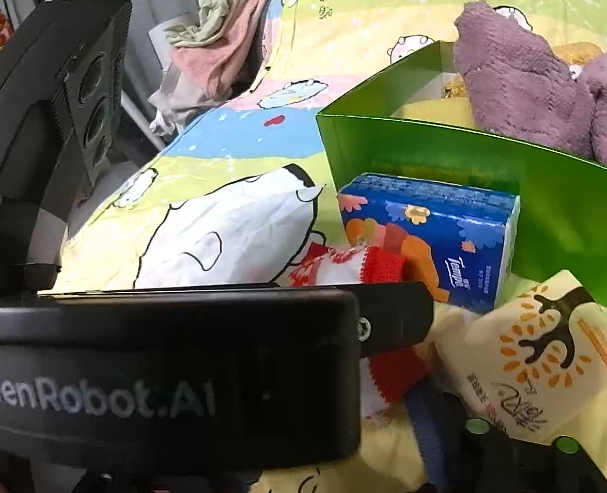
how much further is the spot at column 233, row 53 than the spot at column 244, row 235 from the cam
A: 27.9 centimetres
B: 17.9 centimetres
A

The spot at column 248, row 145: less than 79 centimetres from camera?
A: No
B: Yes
B

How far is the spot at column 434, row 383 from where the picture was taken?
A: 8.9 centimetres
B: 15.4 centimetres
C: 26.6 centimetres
A

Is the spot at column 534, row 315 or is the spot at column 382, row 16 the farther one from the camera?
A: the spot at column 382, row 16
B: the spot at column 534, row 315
A

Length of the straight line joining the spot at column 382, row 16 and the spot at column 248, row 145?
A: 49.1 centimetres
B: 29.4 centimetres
B

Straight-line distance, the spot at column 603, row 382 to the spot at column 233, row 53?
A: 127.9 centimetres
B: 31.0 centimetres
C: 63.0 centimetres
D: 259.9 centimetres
C

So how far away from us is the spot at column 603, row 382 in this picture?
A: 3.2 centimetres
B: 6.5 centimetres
B

